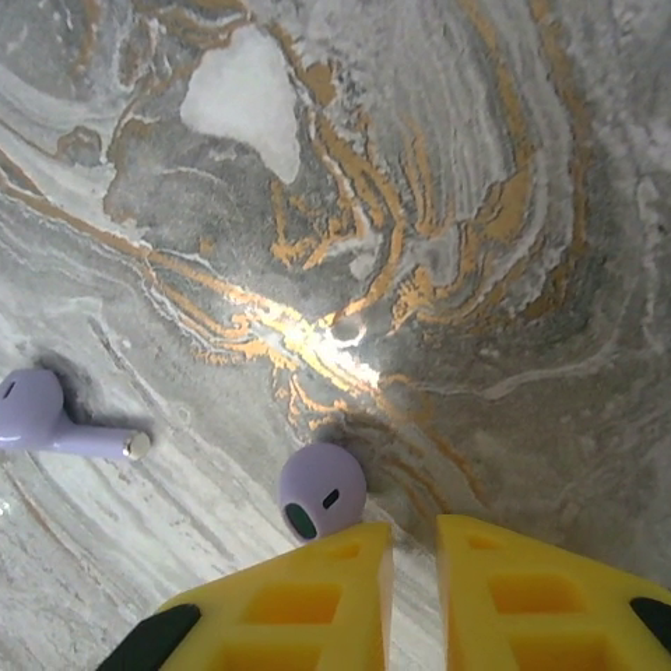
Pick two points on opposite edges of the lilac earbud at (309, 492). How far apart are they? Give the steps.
Actual span ≈ 1.4 cm
Edge pixels: (280, 502), (362, 475)
Span in pixels = √((362 − 280)² + (502 − 475)²) = 86 px
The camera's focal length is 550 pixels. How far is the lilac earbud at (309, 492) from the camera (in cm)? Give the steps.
Depth = focal length × actual span ÷ span in pixels = 550 × 1.4 ÷ 86 = 9.0 cm
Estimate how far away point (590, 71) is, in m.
0.065
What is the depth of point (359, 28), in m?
0.072
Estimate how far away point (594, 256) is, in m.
0.072
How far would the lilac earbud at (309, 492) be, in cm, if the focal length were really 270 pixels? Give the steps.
Depth = focal length × actual span ÷ span in pixels = 270 × 1.4 ÷ 86 = 4.4 cm
